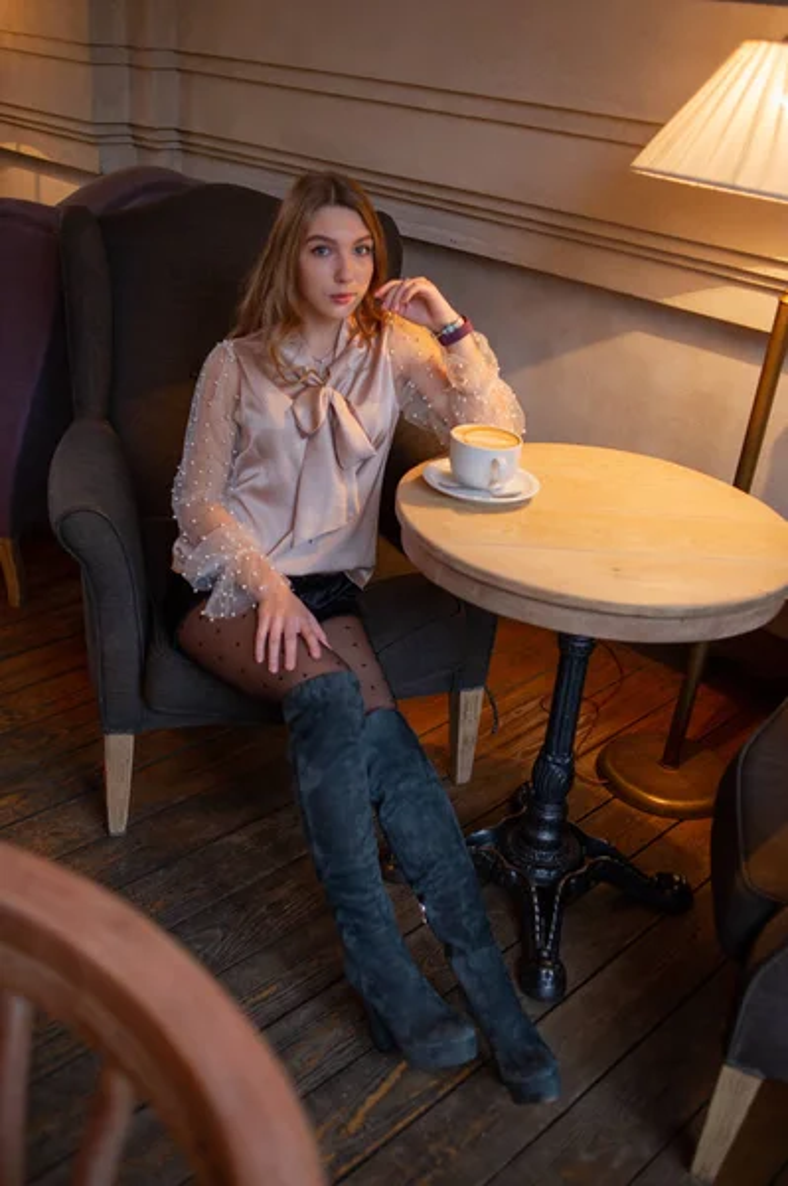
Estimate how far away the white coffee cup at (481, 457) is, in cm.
151.7
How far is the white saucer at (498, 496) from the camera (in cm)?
154.4
